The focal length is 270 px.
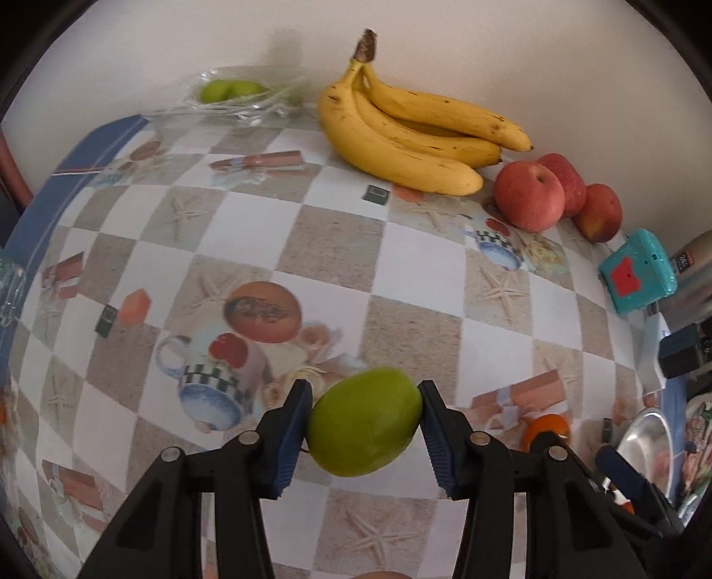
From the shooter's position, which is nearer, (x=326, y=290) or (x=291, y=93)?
(x=326, y=290)

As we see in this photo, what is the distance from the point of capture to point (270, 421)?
3.17 inches

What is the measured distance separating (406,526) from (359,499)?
3.6cm

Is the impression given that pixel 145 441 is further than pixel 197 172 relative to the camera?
No

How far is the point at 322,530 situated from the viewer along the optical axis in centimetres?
12.0

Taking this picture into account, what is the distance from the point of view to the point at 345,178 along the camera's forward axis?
0.711ft

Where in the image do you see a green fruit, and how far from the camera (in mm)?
[364,421], 86 mm

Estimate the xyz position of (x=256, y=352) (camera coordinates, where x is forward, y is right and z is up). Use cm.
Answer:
(15.5, -6.2, -2.4)

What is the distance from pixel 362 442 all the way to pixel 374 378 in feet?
0.076

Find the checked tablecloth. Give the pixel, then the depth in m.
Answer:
(338, 240), 0.190 m

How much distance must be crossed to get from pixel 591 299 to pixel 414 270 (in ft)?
0.685

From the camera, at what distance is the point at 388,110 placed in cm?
21.0

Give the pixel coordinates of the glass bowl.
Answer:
(240,95)

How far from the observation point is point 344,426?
0.281 ft

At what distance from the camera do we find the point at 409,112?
0.206 metres

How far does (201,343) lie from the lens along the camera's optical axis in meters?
0.151

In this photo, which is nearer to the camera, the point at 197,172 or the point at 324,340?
the point at 324,340

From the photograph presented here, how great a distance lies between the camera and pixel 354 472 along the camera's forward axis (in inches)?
3.53

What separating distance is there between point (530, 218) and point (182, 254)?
0.292m

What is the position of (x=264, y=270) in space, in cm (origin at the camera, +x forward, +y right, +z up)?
(17.5, -6.5, 2.9)
